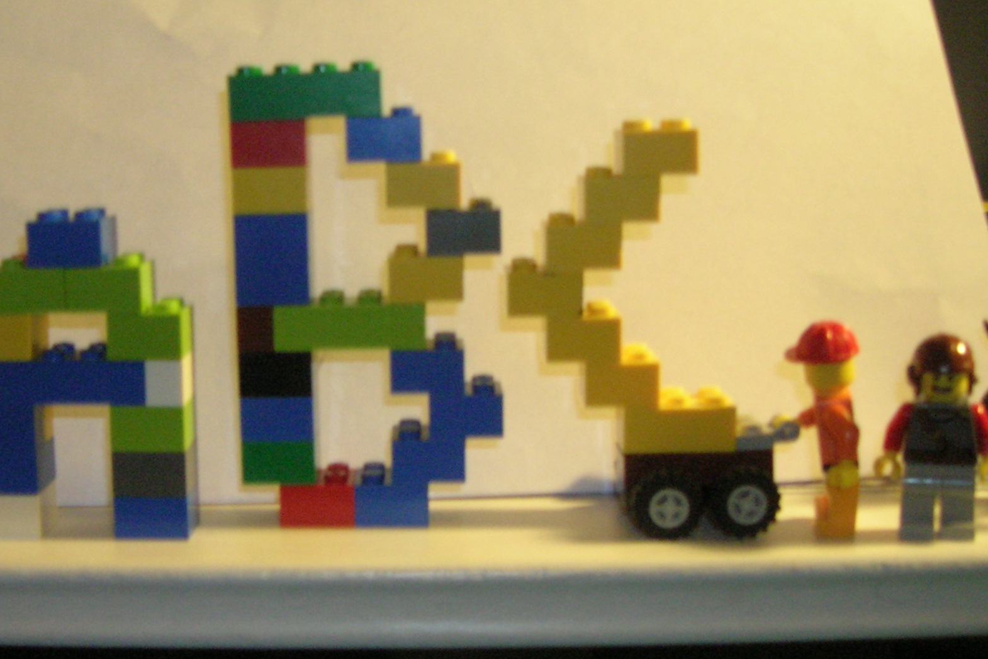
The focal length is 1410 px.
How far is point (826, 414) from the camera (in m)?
0.280
